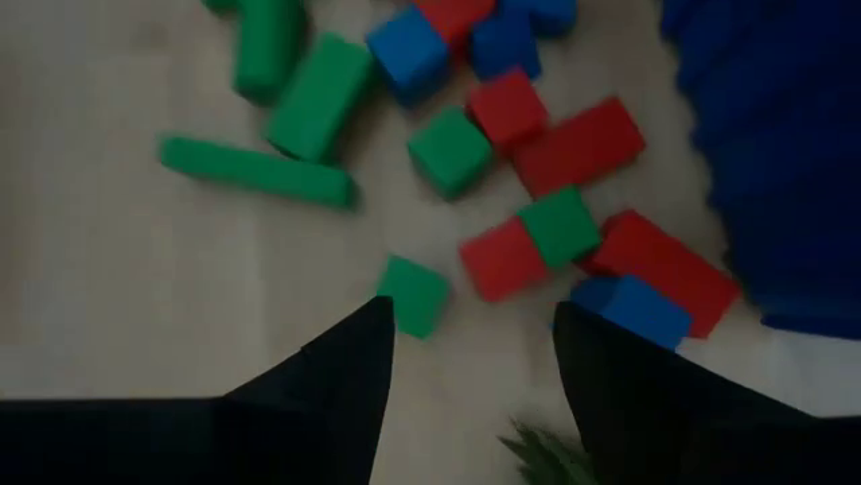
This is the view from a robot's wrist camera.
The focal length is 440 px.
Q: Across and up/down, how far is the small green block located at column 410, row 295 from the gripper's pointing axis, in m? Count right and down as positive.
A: (-0.021, 0.036)
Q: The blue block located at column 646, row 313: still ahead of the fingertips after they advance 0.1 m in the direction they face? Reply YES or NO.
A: NO
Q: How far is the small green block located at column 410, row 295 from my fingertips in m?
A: 0.091
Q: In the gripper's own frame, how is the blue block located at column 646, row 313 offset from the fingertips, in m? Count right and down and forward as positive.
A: (0.072, 0.029, 0.054)
